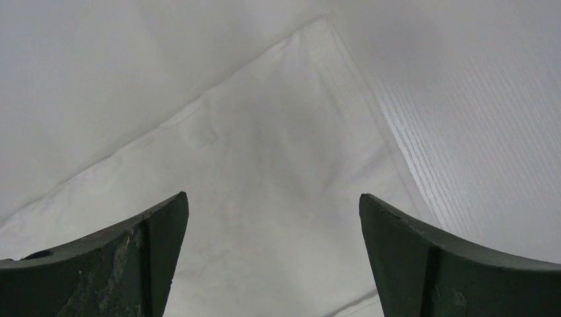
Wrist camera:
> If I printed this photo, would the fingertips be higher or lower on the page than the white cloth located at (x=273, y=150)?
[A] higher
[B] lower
B
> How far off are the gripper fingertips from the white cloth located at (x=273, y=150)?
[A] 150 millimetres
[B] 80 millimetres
B
